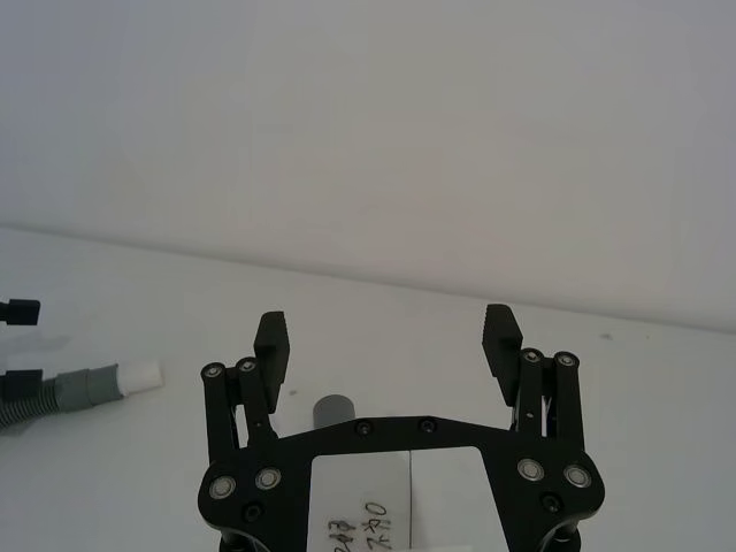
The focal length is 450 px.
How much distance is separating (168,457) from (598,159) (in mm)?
397

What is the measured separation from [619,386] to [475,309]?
0.461 feet

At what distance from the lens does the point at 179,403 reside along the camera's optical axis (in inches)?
13.38

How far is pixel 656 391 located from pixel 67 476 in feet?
1.41

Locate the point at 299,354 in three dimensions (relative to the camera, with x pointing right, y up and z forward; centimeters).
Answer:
(-6.2, -6.9, 39.7)

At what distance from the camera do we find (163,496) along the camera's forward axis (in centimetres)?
27.3

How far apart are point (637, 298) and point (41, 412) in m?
0.51

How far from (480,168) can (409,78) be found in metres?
0.10

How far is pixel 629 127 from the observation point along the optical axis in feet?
1.17

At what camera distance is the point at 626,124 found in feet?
1.17

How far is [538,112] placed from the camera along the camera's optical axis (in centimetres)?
36.4

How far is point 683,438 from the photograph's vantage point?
32.4 centimetres

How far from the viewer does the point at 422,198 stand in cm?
42.2

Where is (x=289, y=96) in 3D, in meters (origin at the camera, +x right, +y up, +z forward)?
(-0.072, 0.161, 0.401)

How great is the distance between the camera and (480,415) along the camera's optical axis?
0.33 metres

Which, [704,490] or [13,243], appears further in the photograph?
[13,243]

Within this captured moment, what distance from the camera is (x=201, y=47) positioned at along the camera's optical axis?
0.39 meters

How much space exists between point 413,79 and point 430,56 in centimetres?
2.2

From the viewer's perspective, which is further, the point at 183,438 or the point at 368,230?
the point at 368,230

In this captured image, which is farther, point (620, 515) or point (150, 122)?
point (150, 122)

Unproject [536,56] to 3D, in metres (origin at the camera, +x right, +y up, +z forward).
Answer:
(0.128, 0.168, 0.344)
